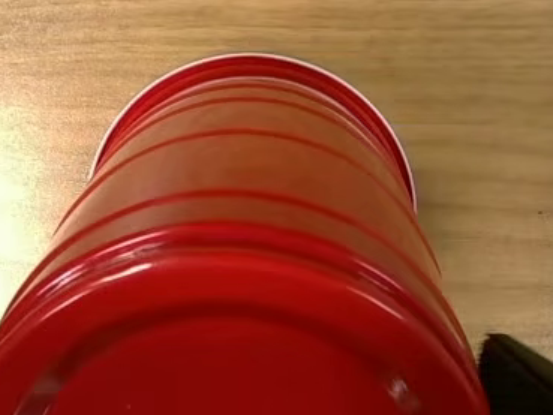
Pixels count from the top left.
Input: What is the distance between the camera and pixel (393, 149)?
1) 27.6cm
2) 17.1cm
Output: 2
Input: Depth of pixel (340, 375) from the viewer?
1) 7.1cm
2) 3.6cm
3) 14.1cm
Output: 1
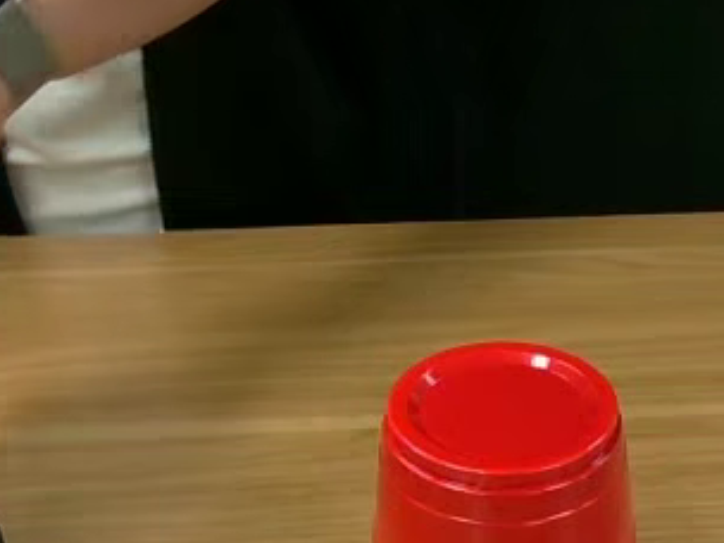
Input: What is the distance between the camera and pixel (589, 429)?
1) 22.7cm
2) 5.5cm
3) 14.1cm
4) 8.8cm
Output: 1
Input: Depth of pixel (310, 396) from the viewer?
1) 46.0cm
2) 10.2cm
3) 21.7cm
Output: 1
